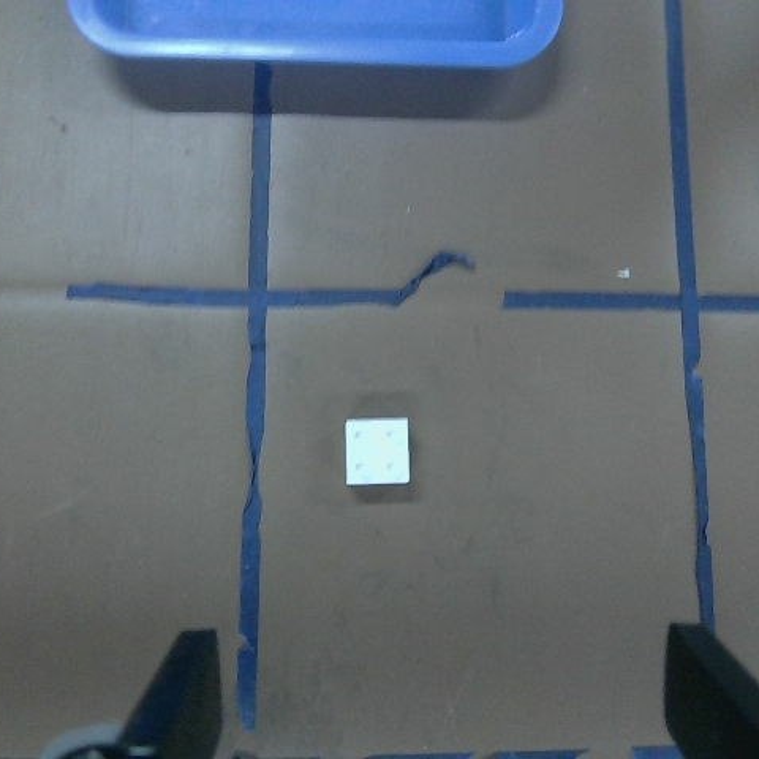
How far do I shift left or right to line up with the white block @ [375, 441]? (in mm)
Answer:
Left by 17 millimeters.
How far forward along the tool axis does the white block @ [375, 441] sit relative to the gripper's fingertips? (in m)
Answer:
About 0.21 meters.
